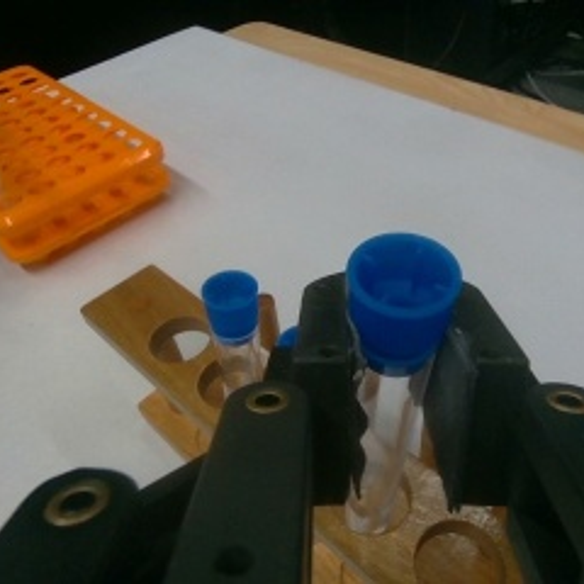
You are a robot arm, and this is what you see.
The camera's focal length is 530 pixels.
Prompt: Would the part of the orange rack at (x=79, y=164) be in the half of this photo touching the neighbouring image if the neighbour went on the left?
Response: Yes

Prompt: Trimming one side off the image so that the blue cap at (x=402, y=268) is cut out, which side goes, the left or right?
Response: Right

